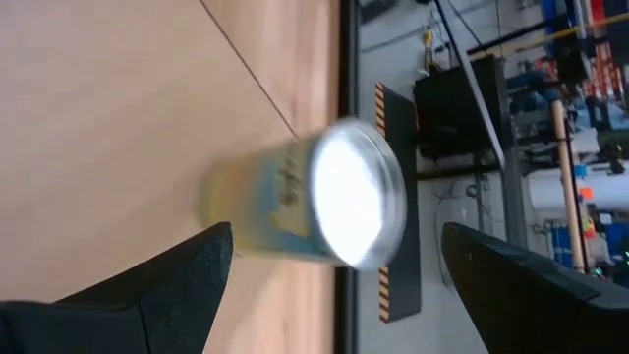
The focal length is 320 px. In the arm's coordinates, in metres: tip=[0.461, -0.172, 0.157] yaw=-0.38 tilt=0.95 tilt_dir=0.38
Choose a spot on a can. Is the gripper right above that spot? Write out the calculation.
Can: at (309, 196)
Spot straight below the gripper: (191, 242)
Gap right in the picture ≈ 0.005 m
Gap up in the picture ≈ 0.017 m
Picture right, in the arm's axes = (cos(yaw), sin(yaw)) = (cos(-0.38), sin(-0.38)) = (0.929, -0.371)
Picture up, in the arm's axes = (-sin(yaw), cos(yaw)) = (0.371, 0.929)
Move = gap right * picture right + gap up * picture up = 0.005 * (0.929, -0.371) + 0.017 * (0.371, 0.929) = (0.011, 0.014) m
Target = tip + move = (0.461, -0.172) + (0.011, 0.014) = (0.472, -0.158) m
Length of the move = sqrt(0.011^2 + 0.014^2) = 0.018 m
Lined up (within 0.02 m)? 0.018 < 0.02, so yes
